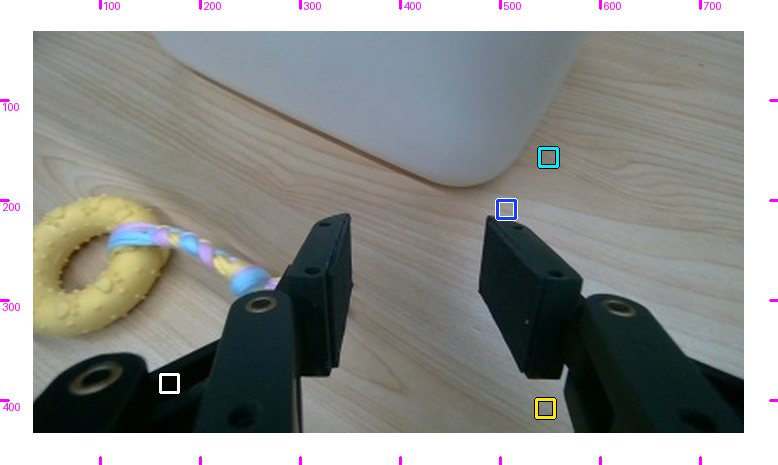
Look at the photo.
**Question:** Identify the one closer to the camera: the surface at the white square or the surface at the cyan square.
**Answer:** The surface at the white square

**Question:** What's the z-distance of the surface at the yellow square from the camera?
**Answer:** 0.145 metres

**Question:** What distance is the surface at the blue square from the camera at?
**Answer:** 0.185 metres

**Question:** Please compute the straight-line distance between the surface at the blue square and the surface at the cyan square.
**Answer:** 0.042 metres

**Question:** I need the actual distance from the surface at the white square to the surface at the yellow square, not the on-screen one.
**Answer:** 0.137 metres

